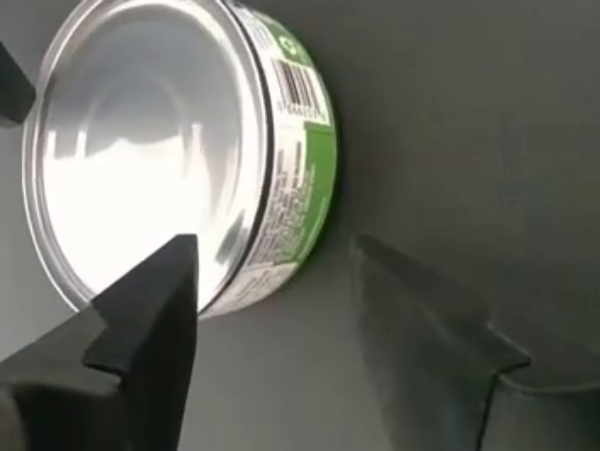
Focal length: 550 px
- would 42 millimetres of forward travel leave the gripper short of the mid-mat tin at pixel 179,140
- no
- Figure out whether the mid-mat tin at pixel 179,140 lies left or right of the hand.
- left
